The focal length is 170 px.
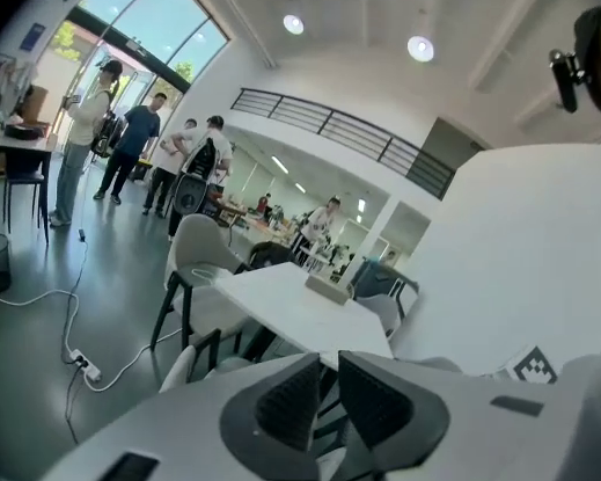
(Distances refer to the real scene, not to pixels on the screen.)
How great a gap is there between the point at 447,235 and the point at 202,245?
9.006 feet

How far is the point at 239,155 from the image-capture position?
5.125m

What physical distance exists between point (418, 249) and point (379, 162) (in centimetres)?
189.8

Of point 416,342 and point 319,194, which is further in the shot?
point 319,194

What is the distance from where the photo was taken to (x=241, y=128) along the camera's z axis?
4154mm

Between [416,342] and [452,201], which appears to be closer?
[416,342]

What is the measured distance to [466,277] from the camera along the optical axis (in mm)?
1146

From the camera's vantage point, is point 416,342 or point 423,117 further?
point 423,117

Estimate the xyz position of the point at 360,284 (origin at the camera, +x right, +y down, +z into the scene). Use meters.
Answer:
(0.659, 0.480, 1.800)

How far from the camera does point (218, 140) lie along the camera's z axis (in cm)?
178.2

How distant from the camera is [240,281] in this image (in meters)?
0.617

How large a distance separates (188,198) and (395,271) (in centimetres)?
239.3

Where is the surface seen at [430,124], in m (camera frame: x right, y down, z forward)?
(2.794, -2.756, 3.019)

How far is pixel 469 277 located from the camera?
1099 millimetres

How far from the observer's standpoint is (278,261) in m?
1.682

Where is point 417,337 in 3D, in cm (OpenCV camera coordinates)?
(113.6, 94.0, 131.5)

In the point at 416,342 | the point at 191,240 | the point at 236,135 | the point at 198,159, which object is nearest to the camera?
the point at 191,240

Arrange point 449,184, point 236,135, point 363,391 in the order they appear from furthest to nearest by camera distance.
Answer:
point 236,135 → point 449,184 → point 363,391

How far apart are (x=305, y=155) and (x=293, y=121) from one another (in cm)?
94.7

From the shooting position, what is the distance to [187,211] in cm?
184.1

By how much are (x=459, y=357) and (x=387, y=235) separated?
404.7cm

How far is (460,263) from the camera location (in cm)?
134.0

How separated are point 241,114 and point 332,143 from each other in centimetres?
265.9
